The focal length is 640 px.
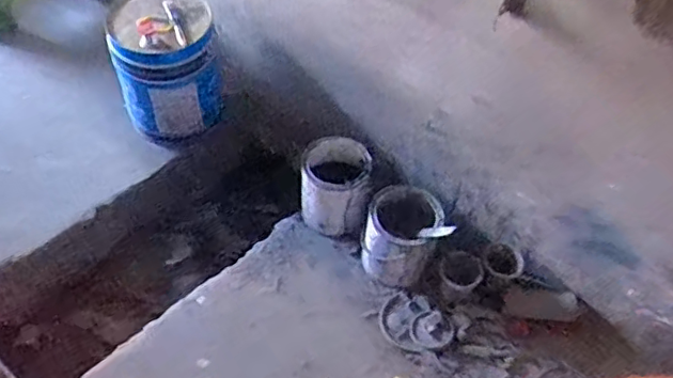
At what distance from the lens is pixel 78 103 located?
7.462 ft

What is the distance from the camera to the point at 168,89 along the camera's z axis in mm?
1746

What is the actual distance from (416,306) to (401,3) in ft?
2.386

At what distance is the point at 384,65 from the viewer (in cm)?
160.2

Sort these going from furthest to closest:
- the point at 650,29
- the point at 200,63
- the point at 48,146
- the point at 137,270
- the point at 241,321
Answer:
1. the point at 48,146
2. the point at 137,270
3. the point at 200,63
4. the point at 241,321
5. the point at 650,29

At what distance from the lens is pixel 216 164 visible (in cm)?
194.8

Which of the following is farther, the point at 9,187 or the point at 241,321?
the point at 9,187

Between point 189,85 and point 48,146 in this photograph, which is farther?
point 48,146

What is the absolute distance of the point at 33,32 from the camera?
90.21 inches

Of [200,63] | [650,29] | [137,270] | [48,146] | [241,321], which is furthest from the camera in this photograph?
[48,146]

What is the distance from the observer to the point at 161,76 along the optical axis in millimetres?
1714

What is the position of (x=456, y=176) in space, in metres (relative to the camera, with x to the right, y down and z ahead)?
(0.319, -0.033, 1.696)

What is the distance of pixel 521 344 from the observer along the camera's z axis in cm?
162.4

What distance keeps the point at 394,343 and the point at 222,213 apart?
2.406 feet

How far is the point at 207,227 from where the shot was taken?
197.6 cm

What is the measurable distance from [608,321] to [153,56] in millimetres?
1344

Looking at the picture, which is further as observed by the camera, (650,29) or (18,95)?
(18,95)

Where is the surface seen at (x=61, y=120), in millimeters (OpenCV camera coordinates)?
(-956, -240, 2223)

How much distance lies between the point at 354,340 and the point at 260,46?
2.969 feet

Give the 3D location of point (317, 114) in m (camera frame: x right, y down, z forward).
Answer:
(-0.057, -0.226, 1.949)

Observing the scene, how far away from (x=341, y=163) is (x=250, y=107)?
612 millimetres

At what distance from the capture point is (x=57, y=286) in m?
1.785

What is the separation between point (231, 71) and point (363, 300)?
2.889 ft
